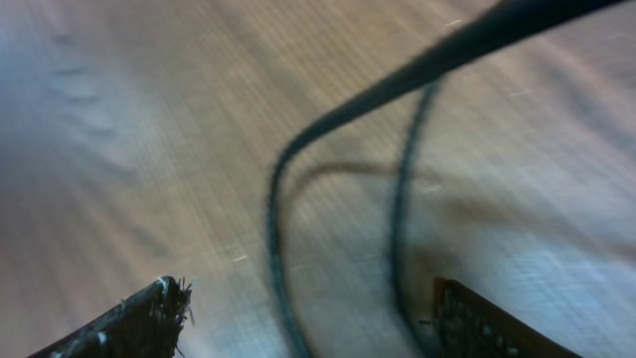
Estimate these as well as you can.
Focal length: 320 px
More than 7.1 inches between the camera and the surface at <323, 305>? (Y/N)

N

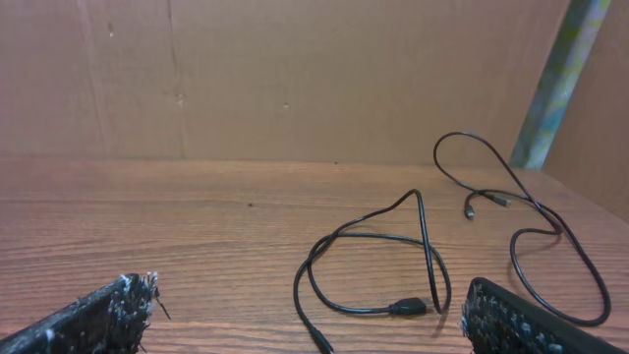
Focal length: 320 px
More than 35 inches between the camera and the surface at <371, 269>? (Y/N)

N

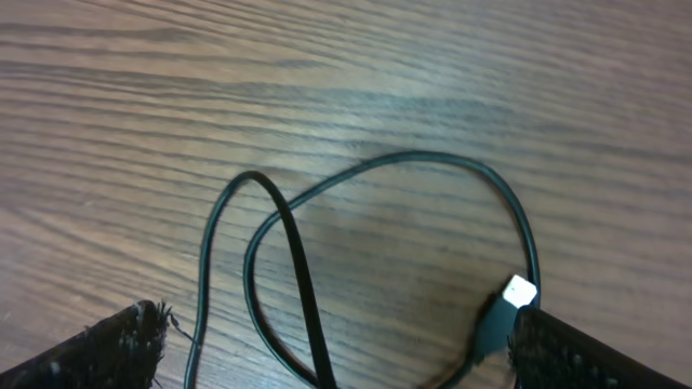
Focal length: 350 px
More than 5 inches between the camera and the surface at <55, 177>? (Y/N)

Y

